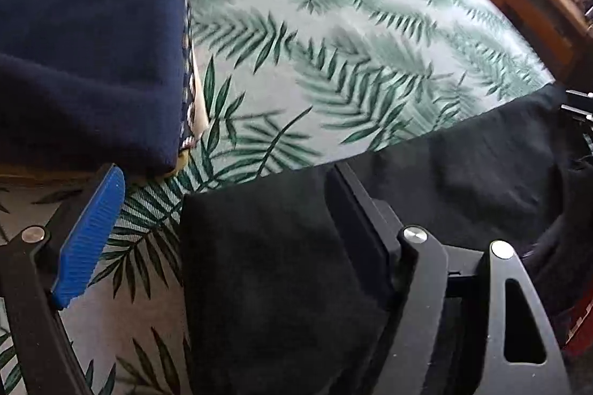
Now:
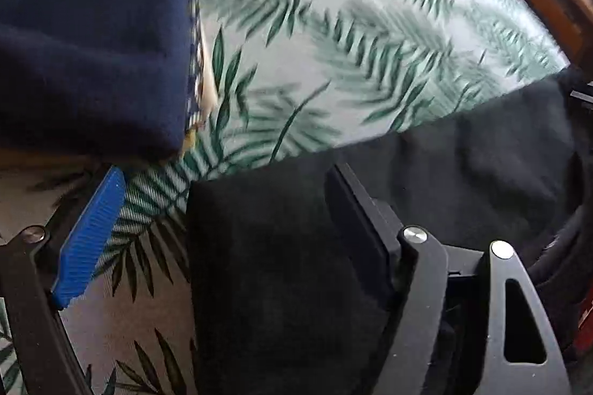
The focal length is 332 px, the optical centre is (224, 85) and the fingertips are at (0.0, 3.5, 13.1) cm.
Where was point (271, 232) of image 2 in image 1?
[259, 240]
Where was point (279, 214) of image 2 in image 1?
[266, 223]
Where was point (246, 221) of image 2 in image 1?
[235, 231]
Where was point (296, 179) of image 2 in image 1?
[278, 193]
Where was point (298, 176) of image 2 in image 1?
[281, 190]
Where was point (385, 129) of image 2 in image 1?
[363, 148]
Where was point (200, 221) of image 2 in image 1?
[193, 233]
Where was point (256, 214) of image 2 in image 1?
[244, 224]
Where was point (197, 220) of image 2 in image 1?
[190, 231]
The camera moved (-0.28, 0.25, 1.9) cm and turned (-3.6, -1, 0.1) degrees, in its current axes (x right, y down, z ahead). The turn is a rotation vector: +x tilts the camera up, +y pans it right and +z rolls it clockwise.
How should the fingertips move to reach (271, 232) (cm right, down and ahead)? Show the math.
Same point in image 1: (259, 240)
Lens distortion: too large to triangulate
Depth ≈ 13.4 cm
Right of the camera ≈ 2.1 cm
Down from the camera ≈ 6.4 cm
Offset = (right, down, depth) − fingertips = (2.1, 6.4, 13.4) − (0.0, 3.5, 13.1) = (2.1, 2.9, 0.3) cm
Between the fingers? no
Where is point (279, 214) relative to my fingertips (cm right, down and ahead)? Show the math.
Same point in image 1: (266, 223)
Lens distortion: too large to triangulate
Depth ≈ 13.9 cm
Right of the camera ≈ 2.5 cm
Down from the camera ≈ 5.8 cm
Offset = (right, down, depth) − fingertips = (2.5, 5.8, 13.9) − (0.0, 3.5, 13.1) = (2.5, 2.3, 0.8) cm
Between the fingers? no
